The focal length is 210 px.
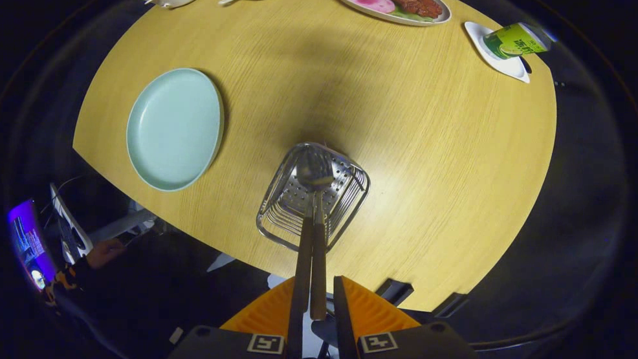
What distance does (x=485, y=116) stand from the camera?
0.740 feet

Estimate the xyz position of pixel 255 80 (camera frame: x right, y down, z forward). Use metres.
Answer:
(-0.086, -0.159, 0.254)

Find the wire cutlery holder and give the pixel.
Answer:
(346, 199)

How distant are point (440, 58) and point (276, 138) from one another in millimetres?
276

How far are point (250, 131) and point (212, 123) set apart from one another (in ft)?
0.194

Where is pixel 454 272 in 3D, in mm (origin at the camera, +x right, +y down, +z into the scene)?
(242, 182, 284)

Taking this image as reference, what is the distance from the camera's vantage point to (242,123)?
268mm

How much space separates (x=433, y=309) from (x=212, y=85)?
59.7cm

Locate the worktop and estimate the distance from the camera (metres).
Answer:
[417, 151], 0.254 metres

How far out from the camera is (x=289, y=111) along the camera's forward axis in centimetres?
26.1

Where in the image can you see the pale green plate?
[174, 128]

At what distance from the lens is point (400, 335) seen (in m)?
0.055

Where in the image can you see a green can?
(514,39)

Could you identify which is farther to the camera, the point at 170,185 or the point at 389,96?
the point at 170,185

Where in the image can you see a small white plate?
(505,63)

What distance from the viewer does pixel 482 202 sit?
252 millimetres

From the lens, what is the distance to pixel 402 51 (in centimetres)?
22.6

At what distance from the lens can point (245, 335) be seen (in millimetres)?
57

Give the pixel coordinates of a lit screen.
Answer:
(30,244)

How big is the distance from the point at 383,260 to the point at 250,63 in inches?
15.44

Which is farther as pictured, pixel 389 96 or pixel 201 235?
pixel 201 235

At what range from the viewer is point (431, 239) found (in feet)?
0.909

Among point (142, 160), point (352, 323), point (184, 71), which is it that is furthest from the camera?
point (142, 160)
